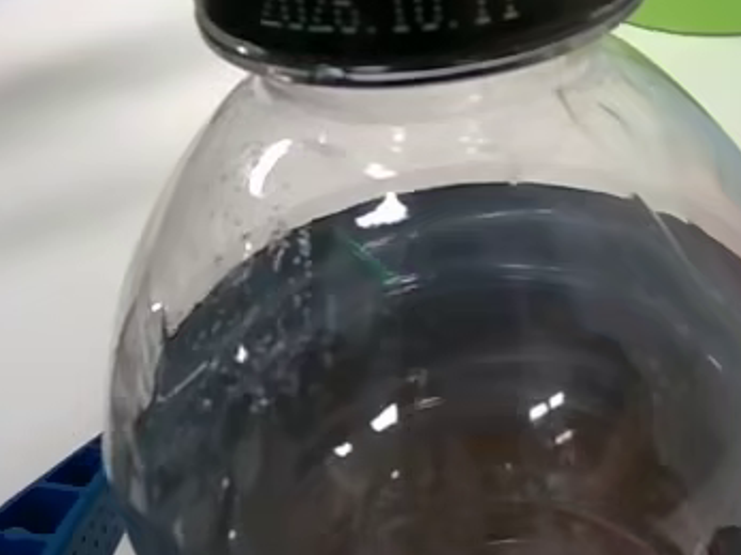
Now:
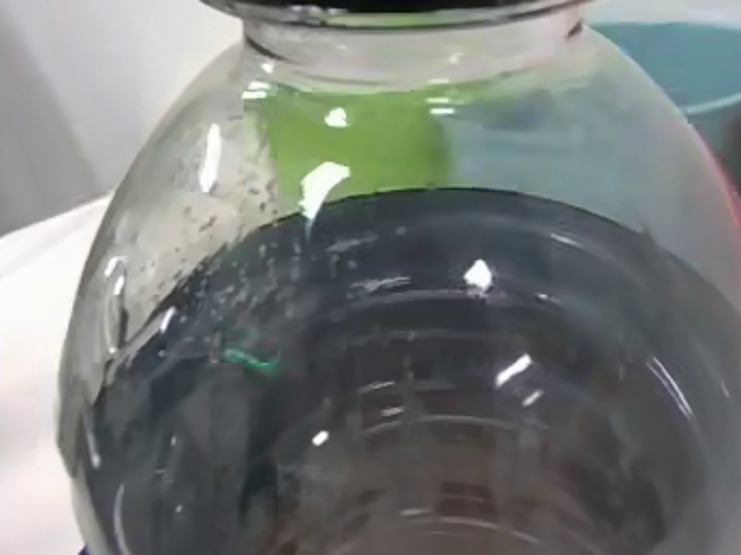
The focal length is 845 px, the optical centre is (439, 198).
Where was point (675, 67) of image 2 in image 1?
out of view
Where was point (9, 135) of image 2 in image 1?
out of view
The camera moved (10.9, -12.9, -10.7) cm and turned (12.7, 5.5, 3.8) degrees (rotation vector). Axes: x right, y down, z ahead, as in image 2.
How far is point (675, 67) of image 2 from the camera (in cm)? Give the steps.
Match in image 1: out of view, so can't triangulate
Estimated depth ≈ 43.6 cm
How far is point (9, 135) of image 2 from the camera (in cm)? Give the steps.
Match in image 1: out of view, so can't triangulate
Estimated depth ≈ 135.5 cm
